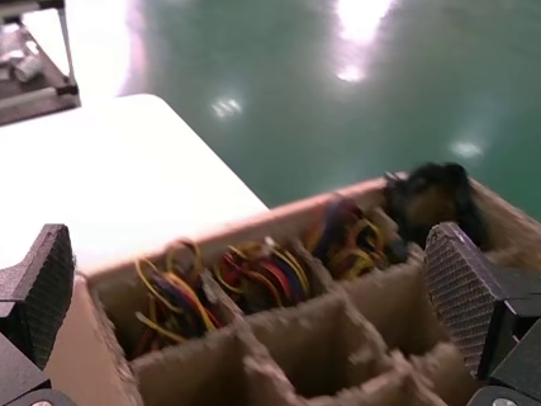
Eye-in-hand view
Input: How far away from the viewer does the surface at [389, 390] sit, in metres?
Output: 0.401 metres
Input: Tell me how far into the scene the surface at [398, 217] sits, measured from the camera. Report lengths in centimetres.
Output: 54.3 centimetres
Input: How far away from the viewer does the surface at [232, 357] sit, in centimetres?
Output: 42.8 centimetres
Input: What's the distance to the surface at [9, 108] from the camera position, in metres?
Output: 1.628 metres
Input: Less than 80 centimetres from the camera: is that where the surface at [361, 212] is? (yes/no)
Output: Yes
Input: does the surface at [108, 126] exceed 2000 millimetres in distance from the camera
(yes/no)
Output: No
